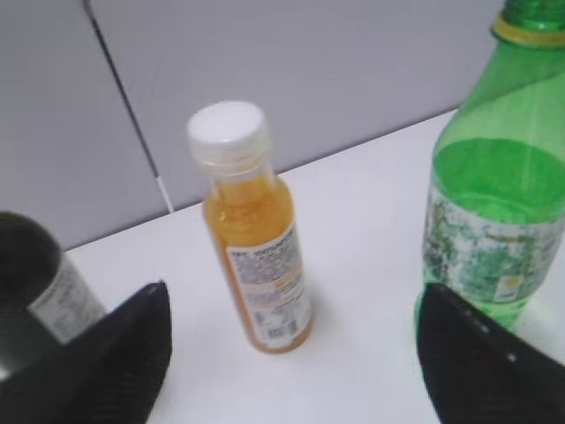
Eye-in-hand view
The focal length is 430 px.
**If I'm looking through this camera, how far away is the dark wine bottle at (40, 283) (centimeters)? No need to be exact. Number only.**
21

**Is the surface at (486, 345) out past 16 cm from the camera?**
No.

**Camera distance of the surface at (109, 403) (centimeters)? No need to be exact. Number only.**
8

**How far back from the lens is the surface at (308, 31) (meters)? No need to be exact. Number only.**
0.40

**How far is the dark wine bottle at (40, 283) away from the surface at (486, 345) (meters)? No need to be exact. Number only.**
0.20

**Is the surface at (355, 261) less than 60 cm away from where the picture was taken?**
Yes.

